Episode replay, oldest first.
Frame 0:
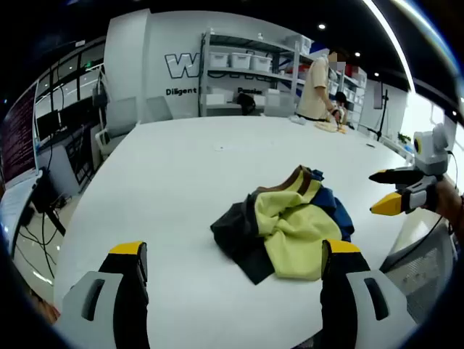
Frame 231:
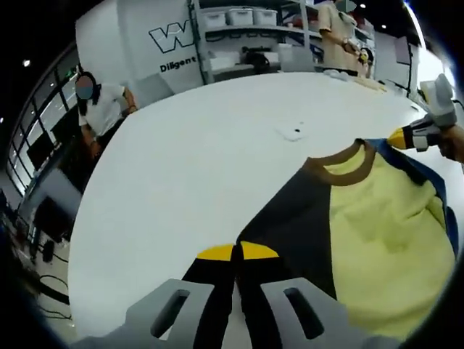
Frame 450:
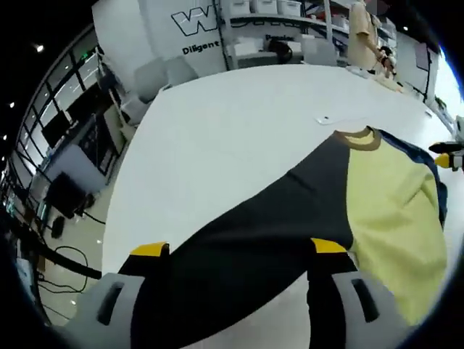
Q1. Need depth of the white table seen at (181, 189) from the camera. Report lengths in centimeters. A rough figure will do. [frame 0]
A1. About 35 centimeters.

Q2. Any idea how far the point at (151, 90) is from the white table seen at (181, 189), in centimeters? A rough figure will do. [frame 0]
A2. About 248 centimeters.

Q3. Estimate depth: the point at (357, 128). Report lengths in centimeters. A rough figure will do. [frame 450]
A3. About 25 centimeters.

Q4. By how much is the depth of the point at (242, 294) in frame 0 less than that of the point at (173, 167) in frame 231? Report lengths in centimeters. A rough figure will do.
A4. 7 centimeters.

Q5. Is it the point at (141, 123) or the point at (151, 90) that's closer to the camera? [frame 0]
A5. The point at (141, 123).

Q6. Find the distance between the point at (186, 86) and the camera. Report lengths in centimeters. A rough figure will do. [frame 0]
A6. About 221 centimeters.

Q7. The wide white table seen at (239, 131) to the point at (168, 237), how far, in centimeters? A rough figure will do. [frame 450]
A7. About 22 centimeters.

